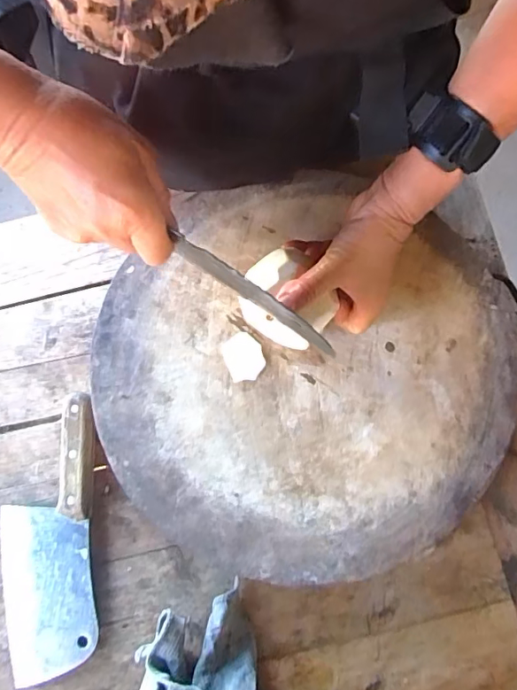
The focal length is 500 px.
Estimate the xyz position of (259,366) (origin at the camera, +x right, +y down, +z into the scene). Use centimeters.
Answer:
(0.1, 1.8, 41.9)

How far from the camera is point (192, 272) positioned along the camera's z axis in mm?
429

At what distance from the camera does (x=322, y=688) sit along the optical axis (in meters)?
0.42

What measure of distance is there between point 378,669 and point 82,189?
0.43m

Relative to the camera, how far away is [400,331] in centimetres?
42.8

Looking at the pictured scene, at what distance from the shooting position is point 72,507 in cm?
42.1

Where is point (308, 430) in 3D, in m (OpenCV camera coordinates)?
(0.041, 0.070, 0.413)

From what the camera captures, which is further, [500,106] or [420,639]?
[420,639]

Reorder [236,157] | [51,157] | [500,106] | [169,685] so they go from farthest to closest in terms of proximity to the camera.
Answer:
1. [169,685]
2. [236,157]
3. [500,106]
4. [51,157]

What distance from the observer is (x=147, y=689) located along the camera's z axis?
38.7cm

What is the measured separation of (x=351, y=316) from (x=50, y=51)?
11.07 inches

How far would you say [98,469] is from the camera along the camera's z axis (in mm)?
447

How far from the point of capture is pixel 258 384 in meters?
0.42

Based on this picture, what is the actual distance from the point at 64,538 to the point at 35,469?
0.07 metres

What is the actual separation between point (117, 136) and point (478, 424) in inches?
13.40

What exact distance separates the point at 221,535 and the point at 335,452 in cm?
11.2

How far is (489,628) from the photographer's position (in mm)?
425

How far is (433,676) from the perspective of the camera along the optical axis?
0.42 meters

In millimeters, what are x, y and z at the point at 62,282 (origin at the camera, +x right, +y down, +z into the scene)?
(-188, -60, 475)

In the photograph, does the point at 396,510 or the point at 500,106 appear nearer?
the point at 500,106

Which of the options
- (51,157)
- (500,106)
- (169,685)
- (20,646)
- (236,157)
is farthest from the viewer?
(20,646)

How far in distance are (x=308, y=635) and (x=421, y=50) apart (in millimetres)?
447

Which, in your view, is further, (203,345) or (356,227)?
(203,345)
